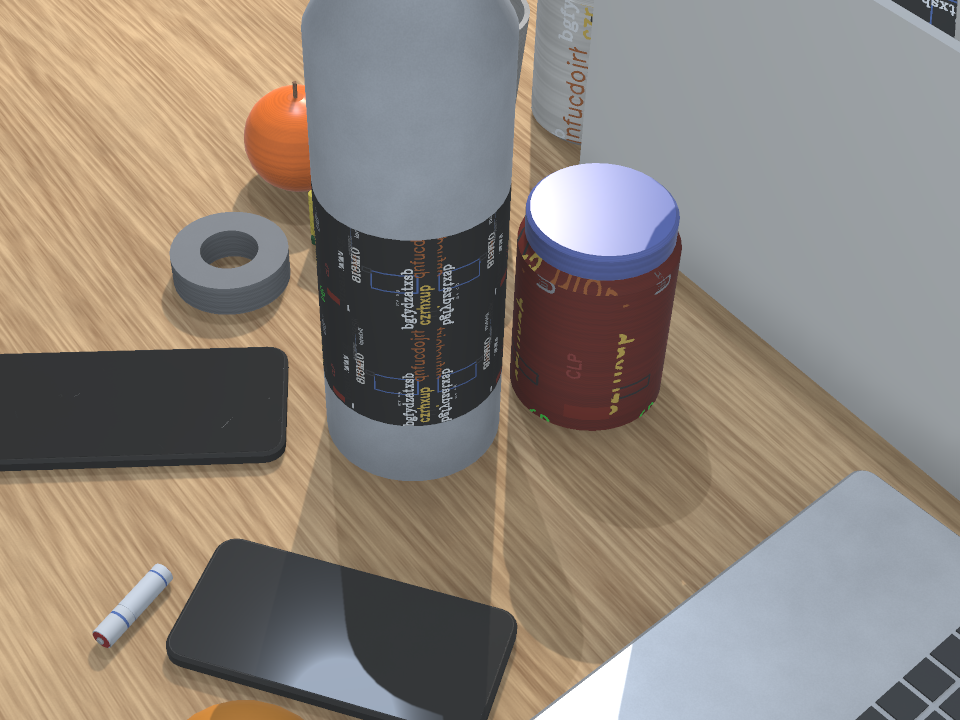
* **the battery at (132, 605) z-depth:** 679mm.
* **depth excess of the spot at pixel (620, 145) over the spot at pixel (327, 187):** 221mm.
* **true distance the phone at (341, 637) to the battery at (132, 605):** 95mm.
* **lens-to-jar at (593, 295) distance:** 702mm.
